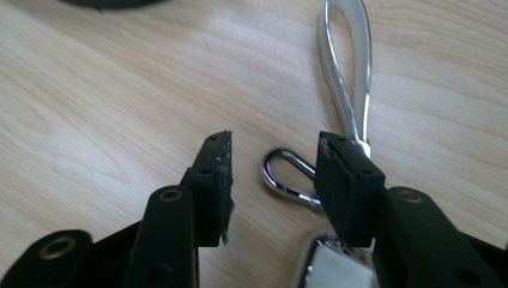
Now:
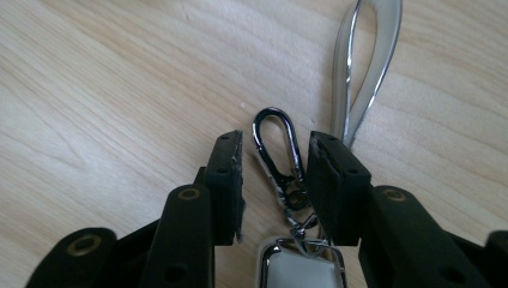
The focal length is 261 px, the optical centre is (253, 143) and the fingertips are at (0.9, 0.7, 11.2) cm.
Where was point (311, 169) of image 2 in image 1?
[320, 169]
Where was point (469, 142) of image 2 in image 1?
[476, 133]
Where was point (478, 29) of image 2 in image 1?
[475, 28]
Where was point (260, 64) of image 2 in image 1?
[273, 79]
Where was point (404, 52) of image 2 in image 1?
[404, 55]
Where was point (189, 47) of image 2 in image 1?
[211, 70]
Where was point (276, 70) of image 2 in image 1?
[287, 82]
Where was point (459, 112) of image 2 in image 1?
[464, 106]
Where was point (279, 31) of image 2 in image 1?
[288, 48]
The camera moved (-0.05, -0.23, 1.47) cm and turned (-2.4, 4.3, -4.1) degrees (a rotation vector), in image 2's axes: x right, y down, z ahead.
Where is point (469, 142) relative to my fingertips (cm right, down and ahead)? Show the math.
In image 1: (476, 133)
Lens distortion: small
Without the rotation = (476, 133) rotated by (2.4, -4.3, 4.1) degrees = (445, 137)
Disparity in x = 445 − 469 = -24 px
Pixels from centre = 445 − 253 = 192 px
Depth = (focal length × move right − pixels from centre × move ahead) / disparity = (261 × (-0.05) − 192 × 1.47) / (-24) = (-13.05 − 282.24) / (-24) = -295.29 / (-24) = 12.3 cm
Right of the camera = (x − centre x) × depth / focal length = (469 − 253) × 12.3 / 261 = 10.2 cm
Down from the camera = (y − centre y) × depth / focal length = (142 − 143) × 12.3 / 261 = 0.0 cm
From the fingertips = (right, down, depth) − fingertips = (10.2, 0.0, 12.3) − (0.9, 0.7, 11.2) = (9.3, -0.7, 1.1) cm
Between the fingers? no
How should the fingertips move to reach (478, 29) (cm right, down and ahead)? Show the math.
In image 1: (475, 28)
Lens distortion: small
Without the rotation = (475, 28) rotated by (2.4, -4.3, 4.1) degrees = (454, 37)
Disparity in x = 454 − 478 = -24 px
Pixels from centre = 454 − 253 = 201 px
Depth = (focal length × move right − pixels from centre × move ahead) / disparity = (261 × (-0.05) − 201 × 1.47) / (-24) = (-13.05 − 295.47) / (-24) = -308.52 / (-24) = 12.9 cm
Right of the camera = (x − centre x) × depth / focal length = (478 − 253) × 12.9 / 261 = 11.1 cm
Down from the camera = (y − centre y) × depth / focal length = (29 − 143) × 12.9 / 261 = -5.6 cm
From the fingertips = (right, down, depth) − fingertips = (11.1, -5.6, 12.9) − (0.9, 0.7, 11.2) = (10.2, -6.3, 1.7) cm
Between the fingers? no
